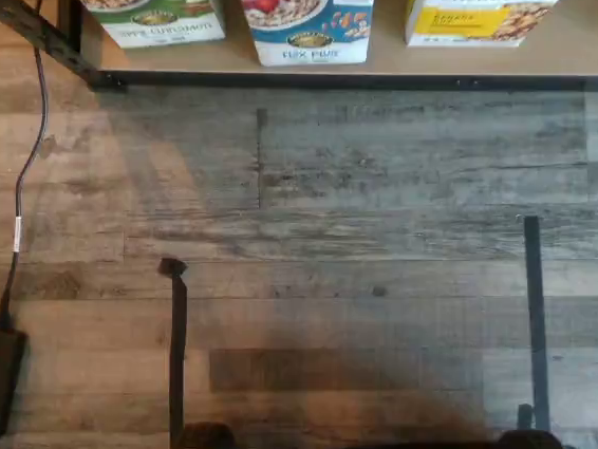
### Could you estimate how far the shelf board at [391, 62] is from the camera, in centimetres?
76.1 cm, roughly.

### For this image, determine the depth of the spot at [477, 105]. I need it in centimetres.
Somewhere near 82.8 cm.

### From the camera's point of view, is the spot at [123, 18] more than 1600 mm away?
No

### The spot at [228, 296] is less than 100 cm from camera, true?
Yes

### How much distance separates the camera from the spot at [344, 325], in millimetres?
818 mm, roughly.

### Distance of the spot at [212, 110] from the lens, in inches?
Depth: 33.3 in.

